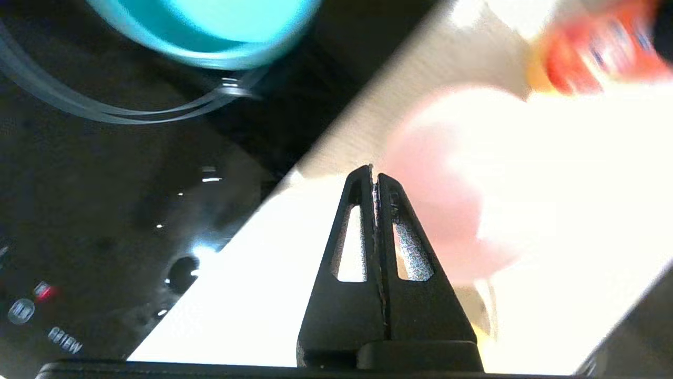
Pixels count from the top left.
Does the spot at pixel <372, 81> lie beyond 17 centimeters of the camera? Write 1 for yes and 0 for no. 1
Between the spot at pixel <624, 152> and the spot at pixel <7, 195>, which is at greater depth? Reply in plain English. The spot at pixel <624, 152> is the more distant one.
The spot at pixel <36, 72> is how far from the camera? Reply in plain English. 20.2 centimeters, roughly.
Compute the depth of the spot at pixel <481, 111> in camera coordinates. Reply in plain English. Depth: 23.6 centimeters.
Camera distance of the spot at pixel <215, 292>? Reply in plain English. Roughly 23.6 centimeters from the viewpoint.
Find the depth of the spot at pixel <365, 140>. Reply in plain English. Approximately 23.7 centimeters.
